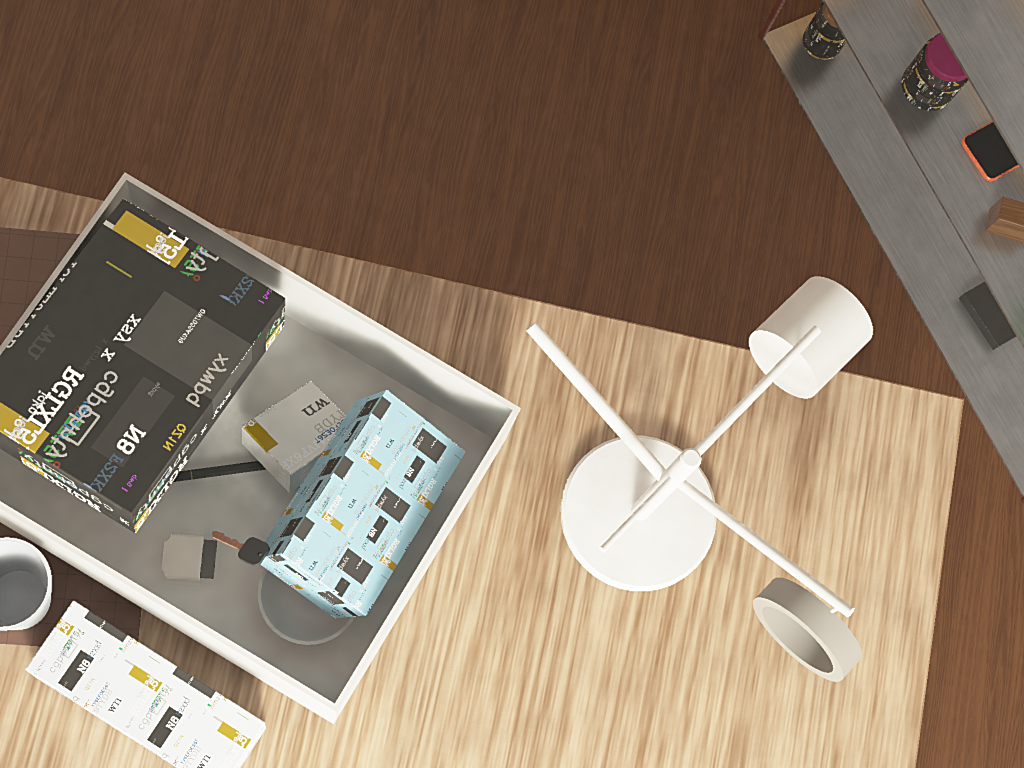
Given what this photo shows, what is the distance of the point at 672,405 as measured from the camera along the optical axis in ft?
5.451

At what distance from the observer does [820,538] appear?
1.644 meters

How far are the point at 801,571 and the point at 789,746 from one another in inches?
9.94

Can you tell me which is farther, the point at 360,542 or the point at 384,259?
the point at 384,259

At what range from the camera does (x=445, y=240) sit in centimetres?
265.2

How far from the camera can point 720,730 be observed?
1.586m

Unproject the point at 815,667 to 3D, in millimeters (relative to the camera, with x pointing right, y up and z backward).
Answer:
(255, -238, -1479)

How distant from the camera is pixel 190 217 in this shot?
152.7 cm

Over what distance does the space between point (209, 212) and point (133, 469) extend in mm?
1246

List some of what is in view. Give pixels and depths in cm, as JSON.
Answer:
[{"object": "mug", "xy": [825, 349], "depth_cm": 152.2}]

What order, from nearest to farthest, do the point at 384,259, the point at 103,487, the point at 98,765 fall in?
the point at 103,487, the point at 98,765, the point at 384,259

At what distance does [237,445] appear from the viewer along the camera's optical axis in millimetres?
1598

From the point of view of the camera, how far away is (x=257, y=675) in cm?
152.7

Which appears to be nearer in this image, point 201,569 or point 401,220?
point 201,569

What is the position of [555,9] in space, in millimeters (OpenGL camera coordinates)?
(68, 589, -2775)

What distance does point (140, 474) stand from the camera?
4.674 ft

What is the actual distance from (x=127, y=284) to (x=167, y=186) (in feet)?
3.868

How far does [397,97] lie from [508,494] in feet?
4.014
